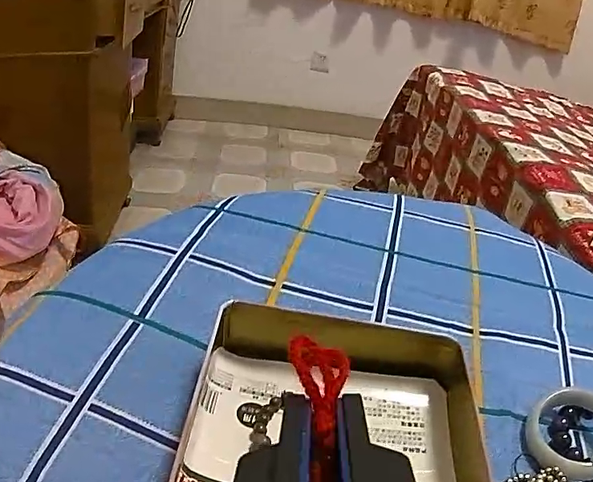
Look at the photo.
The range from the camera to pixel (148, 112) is one hundred ninety-four centimetres.
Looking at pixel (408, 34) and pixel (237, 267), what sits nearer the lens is pixel (237, 267).
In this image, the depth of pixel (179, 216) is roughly forty-three centimetres.
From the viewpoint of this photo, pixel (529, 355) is thirty-four centimetres away.
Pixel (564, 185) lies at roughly seventy centimetres from the camera.
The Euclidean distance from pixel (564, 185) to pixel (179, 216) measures sixty centimetres.
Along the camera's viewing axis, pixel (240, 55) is two hundred sixteen centimetres out.
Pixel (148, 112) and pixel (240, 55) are fifty-two centimetres apart.
